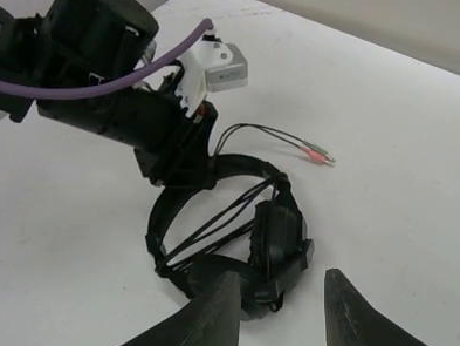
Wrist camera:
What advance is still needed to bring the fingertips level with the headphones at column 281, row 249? About 180mm along the axis.
